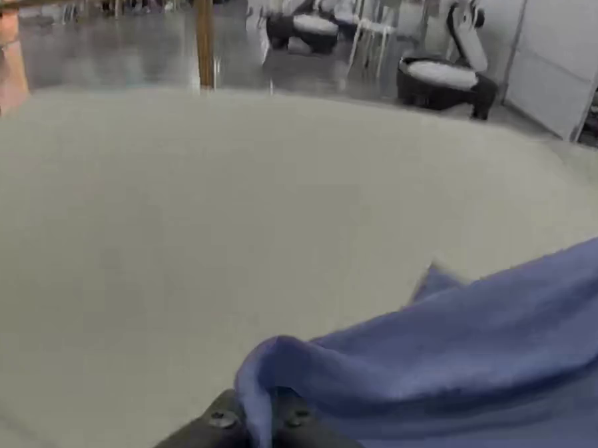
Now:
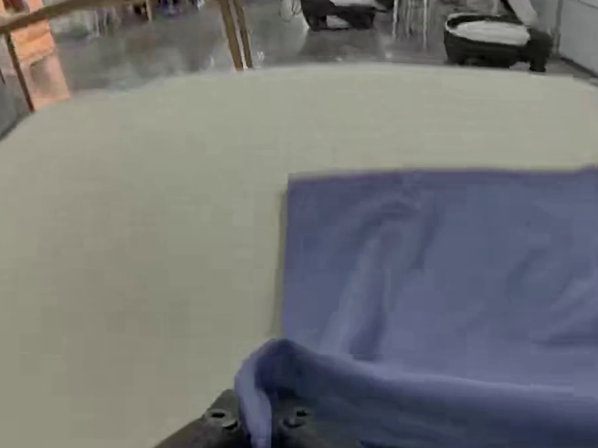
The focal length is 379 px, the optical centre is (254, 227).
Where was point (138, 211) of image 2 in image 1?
[129, 206]
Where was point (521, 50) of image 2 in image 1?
[467, 94]
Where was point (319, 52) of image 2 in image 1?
[276, 71]
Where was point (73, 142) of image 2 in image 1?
[60, 137]
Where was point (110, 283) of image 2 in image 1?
[110, 260]
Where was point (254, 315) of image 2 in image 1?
[226, 290]
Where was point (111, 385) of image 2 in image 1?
[119, 335]
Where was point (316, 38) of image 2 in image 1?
[276, 58]
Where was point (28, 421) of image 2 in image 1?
[50, 362]
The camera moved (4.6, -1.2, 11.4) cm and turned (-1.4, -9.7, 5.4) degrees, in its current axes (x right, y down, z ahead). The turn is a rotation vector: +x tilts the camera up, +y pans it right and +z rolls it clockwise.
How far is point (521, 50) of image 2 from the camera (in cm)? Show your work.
In image 1: (467, 94)
Lens distortion: too large to triangulate
Depth by eye ≈ 175.5 cm
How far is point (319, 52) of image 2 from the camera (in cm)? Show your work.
In image 1: (276, 71)
Lens distortion: too large to triangulate
Depth by eye ≈ 275.0 cm
